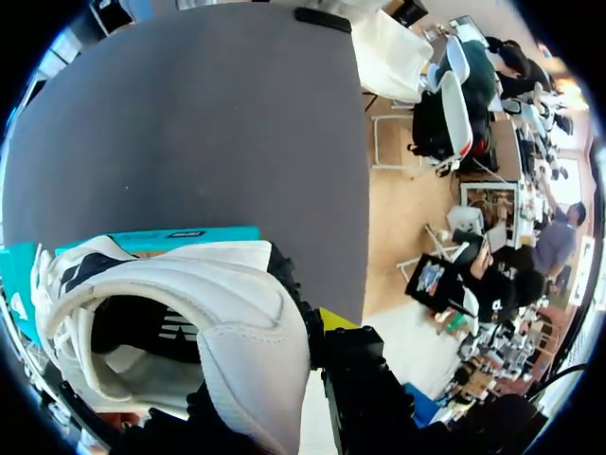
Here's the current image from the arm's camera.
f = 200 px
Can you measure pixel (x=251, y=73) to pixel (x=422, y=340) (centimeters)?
258.0 centimetres.
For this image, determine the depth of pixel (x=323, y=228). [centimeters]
38.8 centimetres.
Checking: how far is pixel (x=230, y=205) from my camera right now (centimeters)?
33.5 centimetres.
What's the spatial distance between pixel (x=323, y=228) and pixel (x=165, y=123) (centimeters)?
38.0 centimetres.
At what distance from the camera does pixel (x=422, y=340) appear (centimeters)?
172.8 centimetres.
